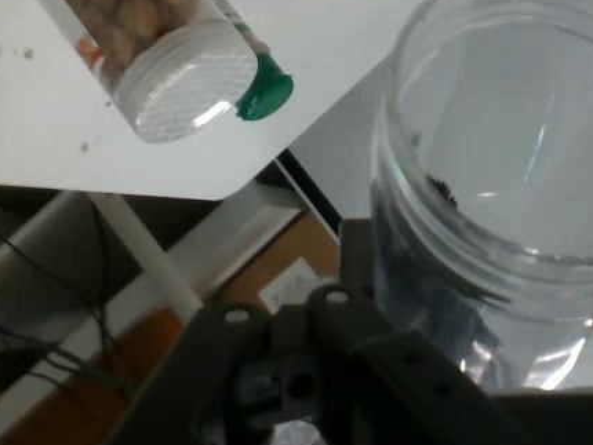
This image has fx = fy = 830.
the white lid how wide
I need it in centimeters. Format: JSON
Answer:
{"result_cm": 6.1}
